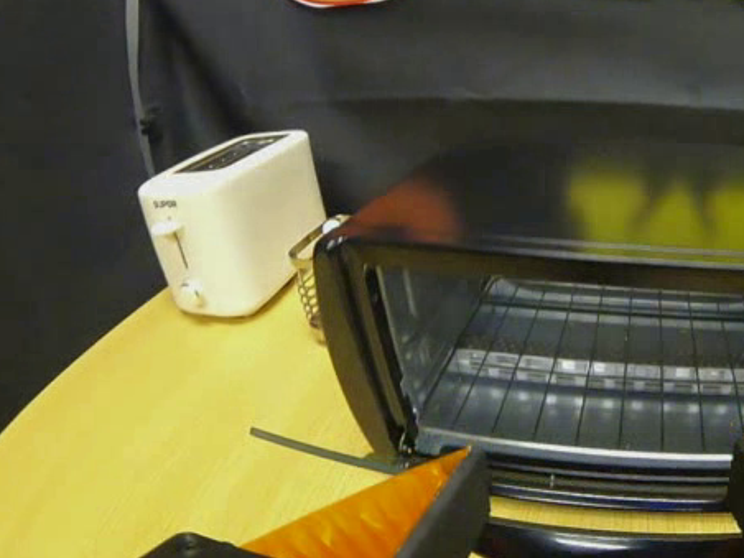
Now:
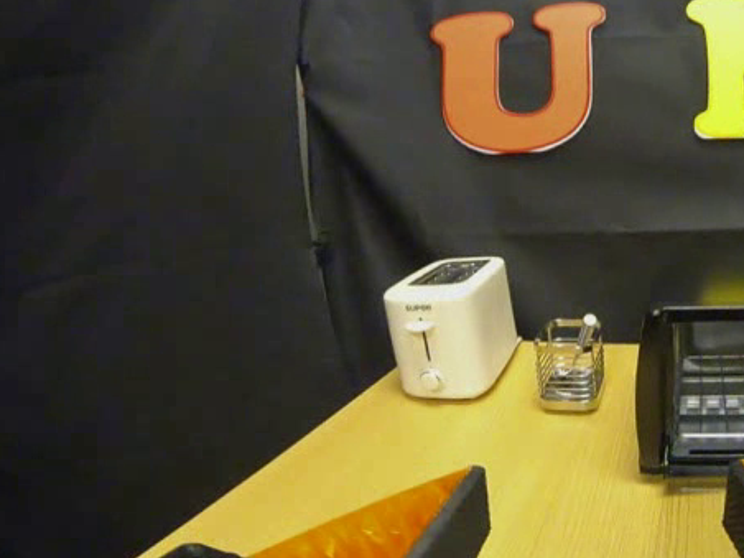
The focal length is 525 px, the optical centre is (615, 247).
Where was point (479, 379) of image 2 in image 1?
[249, 292]
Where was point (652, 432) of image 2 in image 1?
[373, 414]
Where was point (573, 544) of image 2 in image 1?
hidden
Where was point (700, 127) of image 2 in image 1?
out of view
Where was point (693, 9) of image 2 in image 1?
out of view
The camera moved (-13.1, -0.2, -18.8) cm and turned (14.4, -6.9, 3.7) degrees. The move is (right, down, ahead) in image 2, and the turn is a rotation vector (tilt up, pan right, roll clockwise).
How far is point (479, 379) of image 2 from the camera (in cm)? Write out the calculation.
In image 1: (249, 292)
Lens distortion: too large to triangulate
Estimated depth: about 60.8 cm
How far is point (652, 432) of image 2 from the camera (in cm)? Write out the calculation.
In image 1: (373, 414)
Lens distortion: too large to triangulate
Estimated depth: about 43.1 cm
